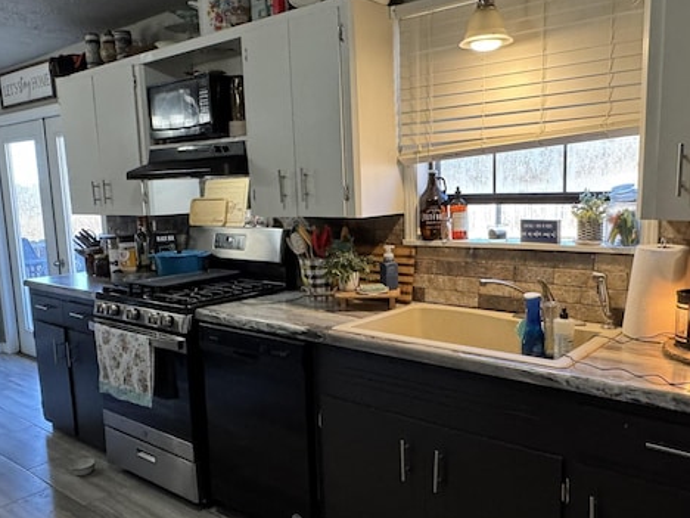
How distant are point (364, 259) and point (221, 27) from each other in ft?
4.18

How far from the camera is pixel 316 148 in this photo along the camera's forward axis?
253 cm

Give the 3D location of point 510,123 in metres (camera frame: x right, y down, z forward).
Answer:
(0.62, -0.51, 2.29)

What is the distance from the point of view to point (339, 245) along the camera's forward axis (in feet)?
8.67

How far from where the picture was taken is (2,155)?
17.2 ft

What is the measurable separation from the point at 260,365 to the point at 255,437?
0.31 m

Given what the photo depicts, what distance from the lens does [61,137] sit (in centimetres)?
460

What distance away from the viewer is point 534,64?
2.21 meters

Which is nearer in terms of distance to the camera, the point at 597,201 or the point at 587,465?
the point at 587,465

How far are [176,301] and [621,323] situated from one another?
179 cm

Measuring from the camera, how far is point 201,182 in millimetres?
3418

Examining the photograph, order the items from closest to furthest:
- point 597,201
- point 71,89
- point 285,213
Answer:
1. point 597,201
2. point 285,213
3. point 71,89

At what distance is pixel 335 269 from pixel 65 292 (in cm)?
166

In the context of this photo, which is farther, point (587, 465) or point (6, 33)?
point (6, 33)

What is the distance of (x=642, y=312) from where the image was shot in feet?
6.07

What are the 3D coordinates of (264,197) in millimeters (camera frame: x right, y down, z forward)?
(-357, -274, 2755)

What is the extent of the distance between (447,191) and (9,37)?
314 cm

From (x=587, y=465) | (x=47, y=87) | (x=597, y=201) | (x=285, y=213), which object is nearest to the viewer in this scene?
(x=587, y=465)

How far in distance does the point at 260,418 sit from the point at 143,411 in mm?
783

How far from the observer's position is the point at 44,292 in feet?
11.5

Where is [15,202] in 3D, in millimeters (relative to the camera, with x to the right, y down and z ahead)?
(-2756, -464, 5231)

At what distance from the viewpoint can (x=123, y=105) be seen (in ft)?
11.1
